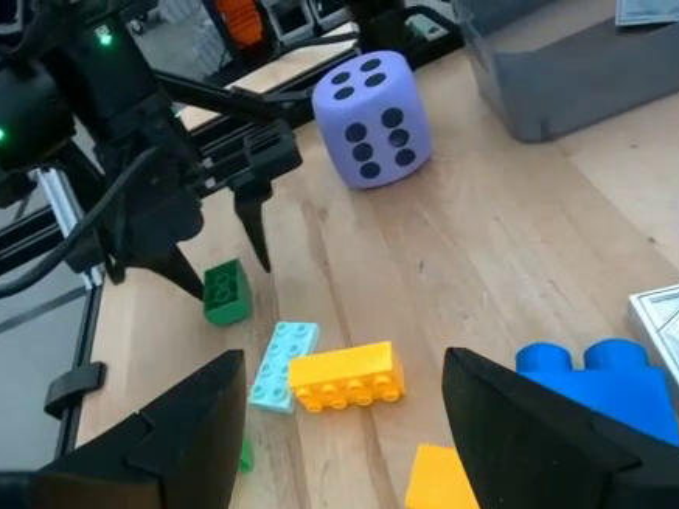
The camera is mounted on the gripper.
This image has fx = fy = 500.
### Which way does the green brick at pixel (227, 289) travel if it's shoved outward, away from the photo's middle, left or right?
Left.

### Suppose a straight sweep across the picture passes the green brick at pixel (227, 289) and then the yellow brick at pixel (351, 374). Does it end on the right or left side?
Right.

